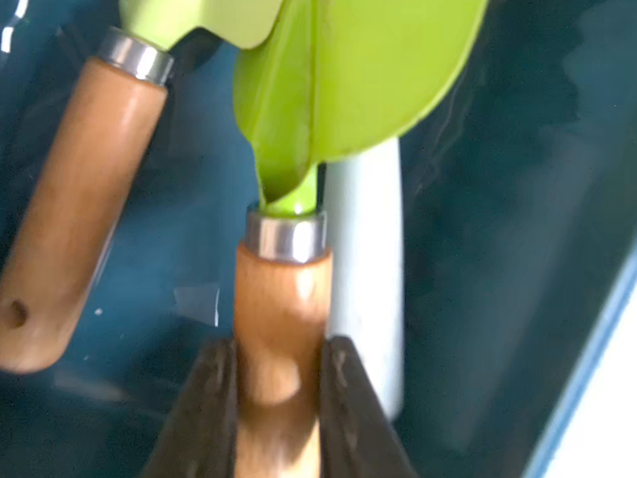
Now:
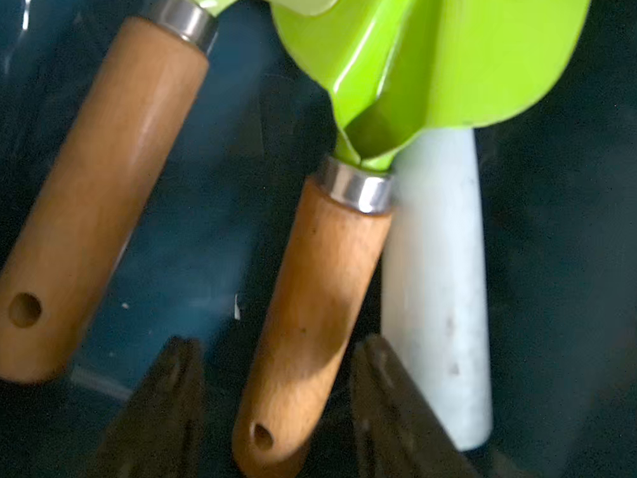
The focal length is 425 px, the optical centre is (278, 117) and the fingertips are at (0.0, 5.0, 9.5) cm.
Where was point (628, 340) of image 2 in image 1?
[526, 333]
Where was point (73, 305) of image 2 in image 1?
[56, 311]
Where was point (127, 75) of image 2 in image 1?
[86, 113]
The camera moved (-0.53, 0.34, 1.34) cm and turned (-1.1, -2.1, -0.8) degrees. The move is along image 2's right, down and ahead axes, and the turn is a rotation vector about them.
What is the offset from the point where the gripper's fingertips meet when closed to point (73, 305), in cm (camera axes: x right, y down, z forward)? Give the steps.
Match in image 1: (56, 311)
Lens distortion: small
With the camera's turn undone = (56, 311) rotated by (1.1, 2.1, 0.8) degrees = (75, 295)
Disparity in y = 295 - 305 = -10 px
Pixels from centre = 295 - 117 = 178 px
Depth = (focal length · move down - pixels from centre · move ahead) / disparity = (425 · 0.34 - 178 · 1.34) / (-10) = (144.5 - 238.52) / (-10) = -94.02 / (-10) = 9.4 cm
Right of the camera ≈ -4.6 cm
Down from the camera ≈ 3.9 cm
Offset = (right, down, depth) - fingertips = (-4.6, 3.9, 9.4) - (0.0, 5.0, 9.5) = (-4.6, -1.1, -0.1) cm
Between the fingers? maybe
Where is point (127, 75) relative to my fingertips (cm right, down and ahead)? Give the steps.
Match in image 1: (86, 113)
Lens distortion: small, but non-square pixels can throw off triangulation
Depth by eye ≈ 8.8 cm
Right of the camera = (x - centre x) · depth / focal length = (127 - 278) · 8.8 / 425 = -3.1 cm
Down from the camera = (y - centre y) · depth / focal length = (75 - 117) · 8.8 / 425 = -0.9 cm
Offset = (right, down, depth) - fingertips = (-3.1, -0.9, 8.8) - (0.0, 5.0, 9.5) = (-3.1, -5.9, -0.7) cm
Between the fingers? no
